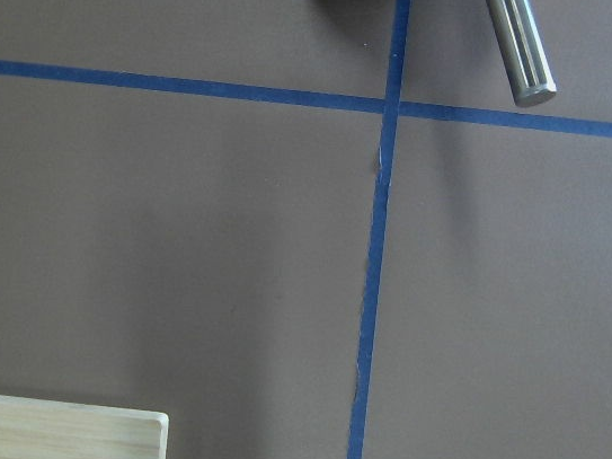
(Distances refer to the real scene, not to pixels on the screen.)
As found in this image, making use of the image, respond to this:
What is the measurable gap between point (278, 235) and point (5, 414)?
22.0 cm

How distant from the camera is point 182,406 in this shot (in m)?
0.361

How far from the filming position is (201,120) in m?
0.367

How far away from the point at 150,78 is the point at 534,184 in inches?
11.01

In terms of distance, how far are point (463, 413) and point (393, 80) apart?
0.774 feet

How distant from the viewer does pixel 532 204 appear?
362 mm

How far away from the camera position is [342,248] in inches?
14.27

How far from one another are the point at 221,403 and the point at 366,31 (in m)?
0.279

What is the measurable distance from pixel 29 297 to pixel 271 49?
0.794 feet

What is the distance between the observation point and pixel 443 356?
0.359 meters

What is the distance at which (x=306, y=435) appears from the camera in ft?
1.177

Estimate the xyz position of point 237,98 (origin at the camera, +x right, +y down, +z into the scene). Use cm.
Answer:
(-4.8, -9.2, 36.7)

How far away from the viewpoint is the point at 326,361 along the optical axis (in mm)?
360

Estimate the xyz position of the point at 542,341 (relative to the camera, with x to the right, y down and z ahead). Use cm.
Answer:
(16.4, 7.7, 35.9)

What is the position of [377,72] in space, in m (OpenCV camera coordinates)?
(0.050, -0.110, 0.366)

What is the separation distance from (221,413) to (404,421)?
4.96 inches

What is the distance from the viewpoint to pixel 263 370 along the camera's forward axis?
361mm

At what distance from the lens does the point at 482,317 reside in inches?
14.16
